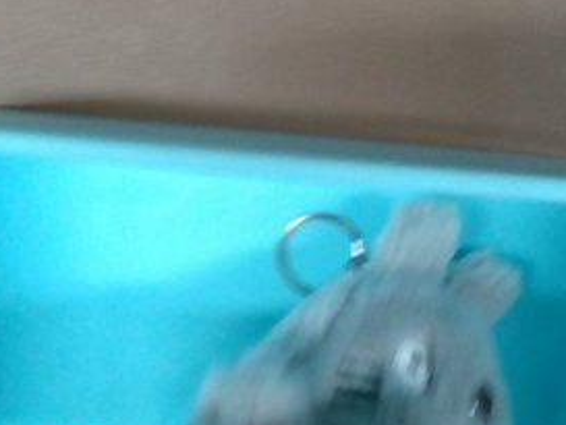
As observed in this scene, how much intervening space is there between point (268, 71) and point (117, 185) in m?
0.06

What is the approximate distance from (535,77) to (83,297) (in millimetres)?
147

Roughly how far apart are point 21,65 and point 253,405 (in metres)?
0.13

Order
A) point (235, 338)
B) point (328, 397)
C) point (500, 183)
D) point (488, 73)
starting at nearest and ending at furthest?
point (500, 183) → point (328, 397) → point (488, 73) → point (235, 338)

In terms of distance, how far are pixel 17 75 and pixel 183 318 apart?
8.5 centimetres

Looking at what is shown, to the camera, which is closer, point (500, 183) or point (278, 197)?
point (500, 183)

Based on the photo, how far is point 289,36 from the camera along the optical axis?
22.5 cm

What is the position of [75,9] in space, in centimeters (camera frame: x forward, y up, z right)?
(22.8, 5.7, -5.8)

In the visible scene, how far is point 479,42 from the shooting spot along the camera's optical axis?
222 millimetres

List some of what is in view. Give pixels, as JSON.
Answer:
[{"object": "metal ring", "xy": [318, 253]}]

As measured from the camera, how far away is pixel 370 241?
23.5cm

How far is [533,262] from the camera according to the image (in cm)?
23.3

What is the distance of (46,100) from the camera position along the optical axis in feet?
0.77

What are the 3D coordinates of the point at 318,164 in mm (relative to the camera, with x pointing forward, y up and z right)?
(128, 8, 6)

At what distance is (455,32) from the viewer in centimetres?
22.2

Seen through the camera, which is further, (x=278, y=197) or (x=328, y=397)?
(x=278, y=197)

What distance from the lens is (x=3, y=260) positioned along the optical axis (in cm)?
24.4

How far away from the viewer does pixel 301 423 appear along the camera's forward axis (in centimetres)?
16.3
